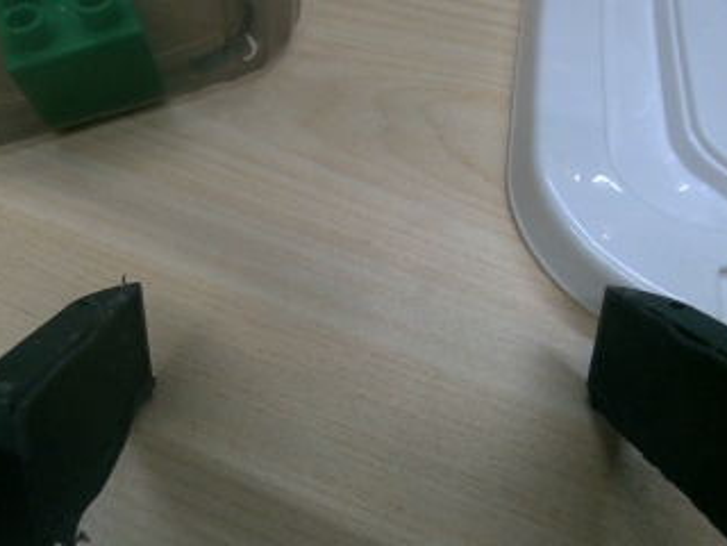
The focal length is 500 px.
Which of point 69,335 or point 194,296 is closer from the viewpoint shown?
point 69,335

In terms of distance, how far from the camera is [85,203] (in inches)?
4.50

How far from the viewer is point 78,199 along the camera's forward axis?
0.377ft

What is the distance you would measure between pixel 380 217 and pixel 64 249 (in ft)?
0.242

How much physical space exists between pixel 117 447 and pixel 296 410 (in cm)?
3.4

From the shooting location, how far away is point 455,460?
3.66 inches

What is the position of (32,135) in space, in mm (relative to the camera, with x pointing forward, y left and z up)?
(123, 87, 36)

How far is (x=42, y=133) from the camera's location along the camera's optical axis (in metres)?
0.124

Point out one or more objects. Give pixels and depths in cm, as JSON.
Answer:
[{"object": "green brick", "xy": [78, 53], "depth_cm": 10.8}]

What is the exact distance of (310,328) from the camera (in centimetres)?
10.3

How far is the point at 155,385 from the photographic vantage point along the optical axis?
9.5cm

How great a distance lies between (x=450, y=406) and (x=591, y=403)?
0.027 meters

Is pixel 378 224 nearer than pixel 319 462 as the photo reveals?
No

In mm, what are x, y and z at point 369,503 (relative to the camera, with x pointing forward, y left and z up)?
(88, -1, -41)

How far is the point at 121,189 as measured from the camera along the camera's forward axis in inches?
4.60

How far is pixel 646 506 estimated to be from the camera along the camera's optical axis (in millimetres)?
92

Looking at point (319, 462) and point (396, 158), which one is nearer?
point (319, 462)
